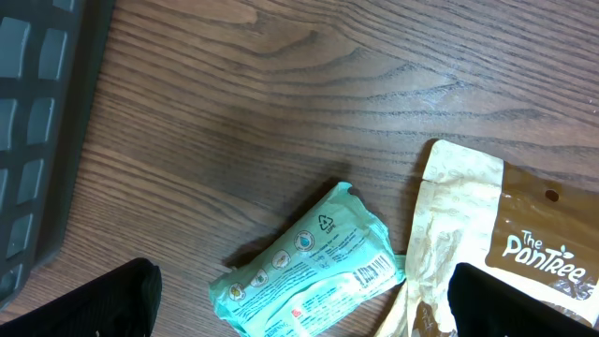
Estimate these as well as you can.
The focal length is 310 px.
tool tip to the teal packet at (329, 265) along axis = 7.5 centimeters
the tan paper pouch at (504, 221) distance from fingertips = 13.9 centimeters
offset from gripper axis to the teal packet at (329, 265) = Right 1.9 centimeters, down 6.7 centimeters
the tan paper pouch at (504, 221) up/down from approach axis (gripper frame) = Down 3.0 centimeters
